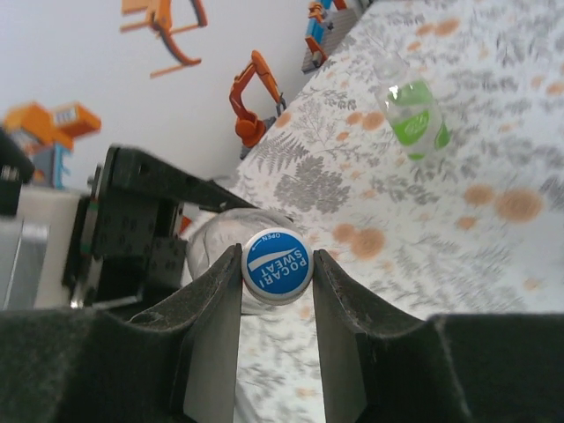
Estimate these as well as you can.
Of the two, pixel column 538, row 32 and pixel column 489, row 241, the one nearest the camera is pixel column 489, row 241.
The distance from the camera to the green bottle at column 414, row 115 is 15.4 inches.
The distance separating pixel column 441, row 94 and the green bottle at column 414, row 115 is roughly 6.2 inches.
Comparing pixel column 181, row 18 and pixel column 441, row 94, the smaller distance from the camera belongs to pixel column 441, row 94.
Between pixel column 356, row 271 and pixel column 163, row 152, the lens is nearest to pixel column 356, row 271.
Measured from the camera, pixel column 307, row 55 is 31.1 inches away.
distance from pixel column 181, row 18 to pixel column 356, row 271 is roughly 21.0 inches
